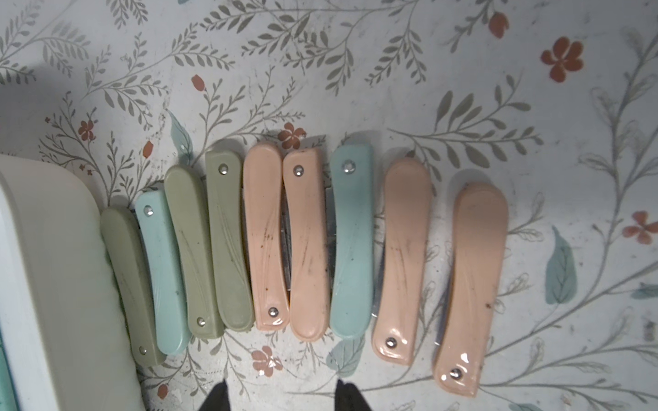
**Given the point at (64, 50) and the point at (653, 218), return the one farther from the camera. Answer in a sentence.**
Between the point at (64, 50) and the point at (653, 218), the one lying at greater depth is the point at (64, 50).

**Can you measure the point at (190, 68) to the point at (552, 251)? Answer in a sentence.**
The Euclidean distance from the point at (190, 68) to the point at (552, 251) measures 21.1 centimeters.

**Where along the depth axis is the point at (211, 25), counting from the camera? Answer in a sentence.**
Looking through the camera, the point at (211, 25) is about 17.6 centimeters away.

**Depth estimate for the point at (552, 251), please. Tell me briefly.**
The point at (552, 251) sits 16.2 centimeters from the camera.

